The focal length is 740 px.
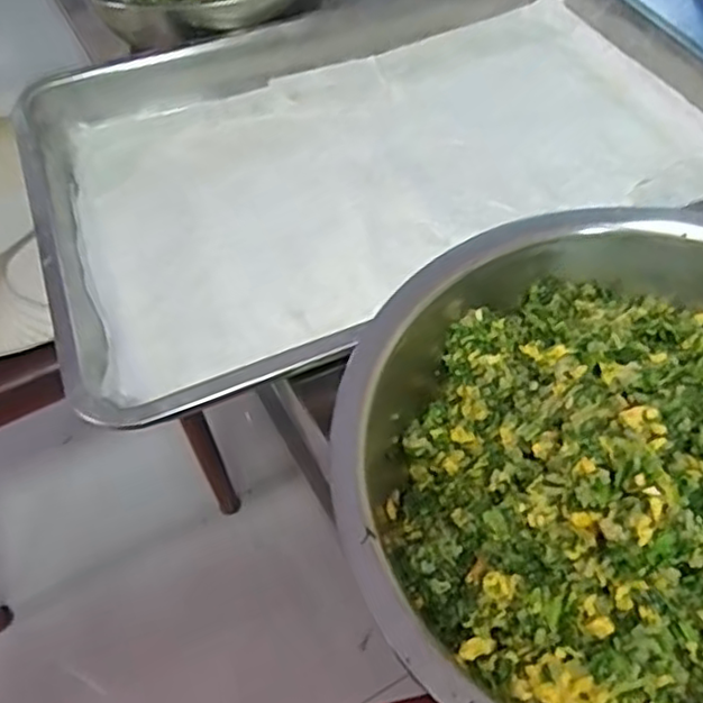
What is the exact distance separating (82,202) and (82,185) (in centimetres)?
2.7

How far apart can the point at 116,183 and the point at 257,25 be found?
178 millimetres

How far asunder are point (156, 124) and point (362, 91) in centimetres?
16.7

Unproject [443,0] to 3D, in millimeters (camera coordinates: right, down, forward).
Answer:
(82, -311, 654)

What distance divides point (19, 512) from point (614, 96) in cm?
104.1

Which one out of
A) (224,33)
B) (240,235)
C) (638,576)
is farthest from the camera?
(224,33)

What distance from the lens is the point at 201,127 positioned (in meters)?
0.593

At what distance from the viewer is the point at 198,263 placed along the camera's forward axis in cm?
49.9

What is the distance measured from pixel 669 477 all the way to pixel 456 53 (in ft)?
1.510

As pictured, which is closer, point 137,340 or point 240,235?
point 137,340

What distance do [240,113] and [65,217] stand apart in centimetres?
18.1

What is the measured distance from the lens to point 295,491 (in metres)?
1.071

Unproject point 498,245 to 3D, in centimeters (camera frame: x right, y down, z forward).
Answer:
(7.8, -5.6, 38.9)

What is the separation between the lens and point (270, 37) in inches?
24.01

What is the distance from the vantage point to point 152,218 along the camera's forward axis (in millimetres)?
531

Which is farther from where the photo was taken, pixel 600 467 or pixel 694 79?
pixel 694 79

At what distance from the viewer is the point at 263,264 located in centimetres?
49.8

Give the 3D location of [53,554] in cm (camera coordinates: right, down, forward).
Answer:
(-47.8, 32.6, 122.4)

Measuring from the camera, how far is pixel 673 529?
0.268 m

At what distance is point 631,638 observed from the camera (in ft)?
0.895

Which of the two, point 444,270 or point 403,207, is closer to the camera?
point 444,270

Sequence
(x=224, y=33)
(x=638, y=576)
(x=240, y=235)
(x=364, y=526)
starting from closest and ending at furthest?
(x=638, y=576) → (x=364, y=526) → (x=240, y=235) → (x=224, y=33)

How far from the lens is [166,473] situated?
1187 millimetres
